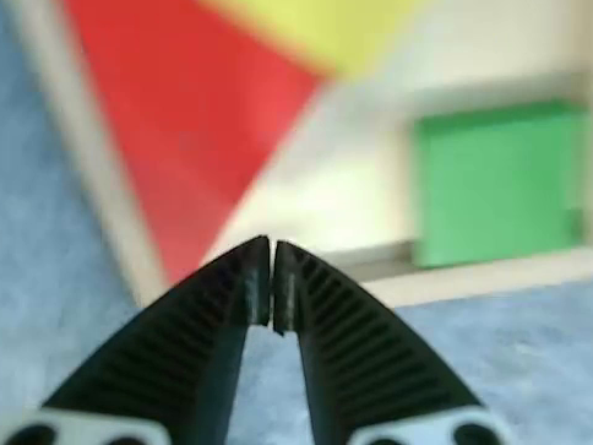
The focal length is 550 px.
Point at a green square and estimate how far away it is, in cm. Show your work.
Position in the image: (499, 174)
Endpoints: (416, 193), (581, 174)
Span in the image = √((581 − 416)² + (193 − 174)²) = 166 px
Actual span ≈ 3.5 cm
Distance = focal length × actual span ÷ span in the image = 550 × 3.5 ÷ 166 = 11.6 cm
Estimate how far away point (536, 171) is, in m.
0.119
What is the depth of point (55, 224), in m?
0.143
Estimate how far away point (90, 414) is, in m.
0.076
